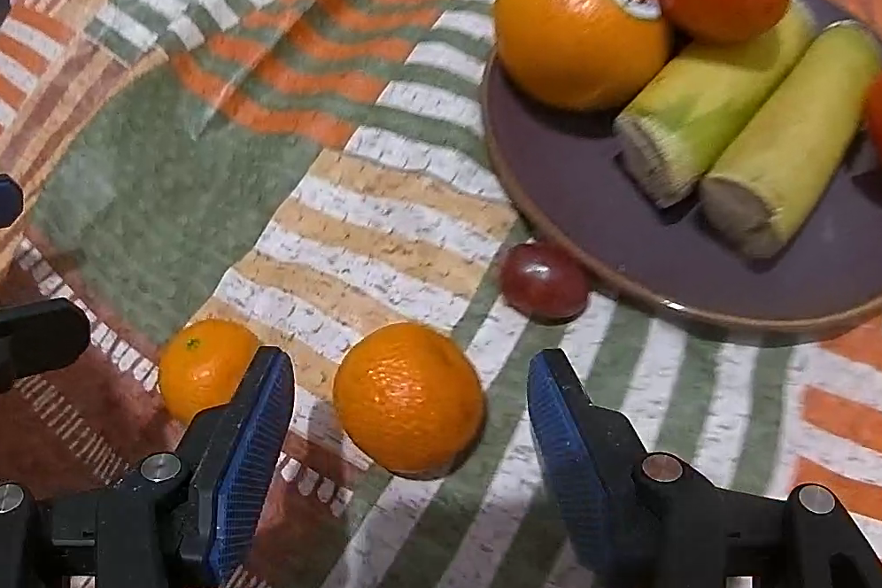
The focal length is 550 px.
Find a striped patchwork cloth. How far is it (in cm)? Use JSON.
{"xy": [264, 139], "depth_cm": 22.7}
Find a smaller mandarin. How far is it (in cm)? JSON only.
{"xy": [206, 365], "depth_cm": 13.8}
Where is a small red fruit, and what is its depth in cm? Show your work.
Location: (545, 283)
Edges: (501, 263), (587, 305)
Apparent size = sqrt((587 - 501)**2 + (305 - 263)**2) = 96 px
True size ~ 2.8 cm
Depth = focal length * true size / apparent size = 550 * 2.8 / 96 = 16.0 cm
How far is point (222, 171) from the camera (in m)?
0.226
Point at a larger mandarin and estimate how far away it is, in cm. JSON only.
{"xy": [410, 409], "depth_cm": 11.9}
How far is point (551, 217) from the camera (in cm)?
16.5
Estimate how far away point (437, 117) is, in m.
0.205
